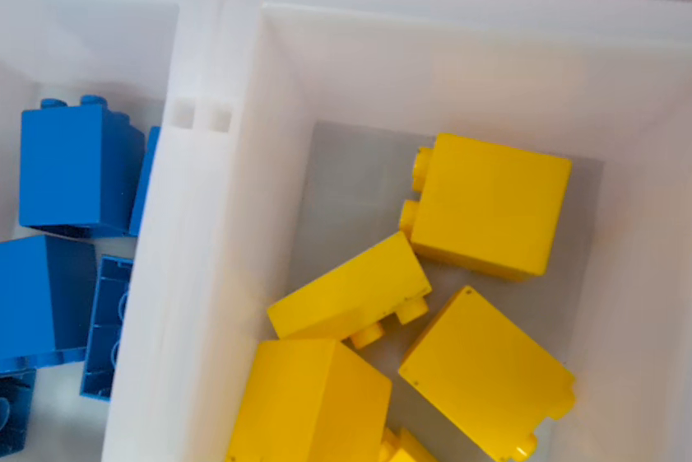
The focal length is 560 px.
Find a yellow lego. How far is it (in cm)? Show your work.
Location: (482, 216)
Opposite edges: (413, 188), (556, 223)
Span in pixels = √((556 - 413)² + (223 - 188)²) = 147 px
Actual span ≈ 4.1 cm
Distance = focal length × actual span / span in pixels = 560 × 4.1 / 147 = 15.6 cm
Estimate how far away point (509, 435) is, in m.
0.158
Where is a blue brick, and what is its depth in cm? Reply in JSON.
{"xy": [81, 147], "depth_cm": 19.0}
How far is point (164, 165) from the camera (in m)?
0.135
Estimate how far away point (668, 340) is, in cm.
11.7
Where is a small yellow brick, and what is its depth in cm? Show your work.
Location: (378, 284)
Opposite edges: (296, 338), (421, 267)
Span in pixels = √((421 - 296)² + (338 - 267)²) = 144 px
Actual span ≈ 4.3 cm
Distance = focal length × actual span / span in pixels = 560 × 4.3 / 144 = 16.7 cm
